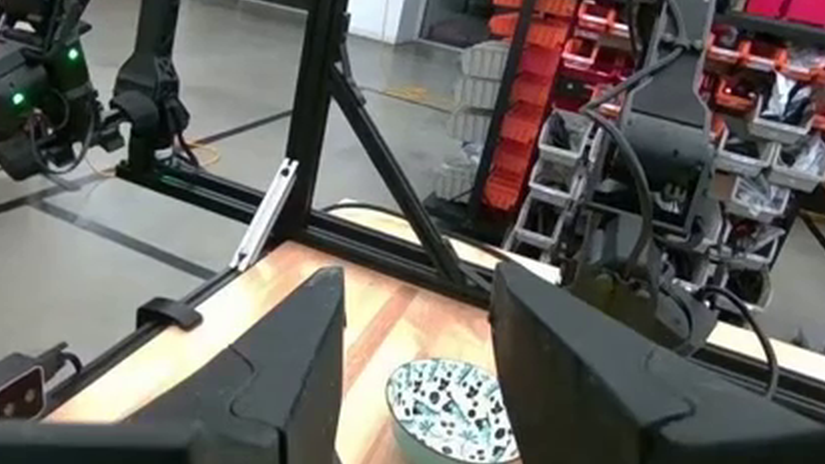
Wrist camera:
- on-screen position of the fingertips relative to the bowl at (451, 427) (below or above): above
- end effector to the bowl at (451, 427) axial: 31.6 cm
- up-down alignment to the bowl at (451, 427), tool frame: 30.8 cm down
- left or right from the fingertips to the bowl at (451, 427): right
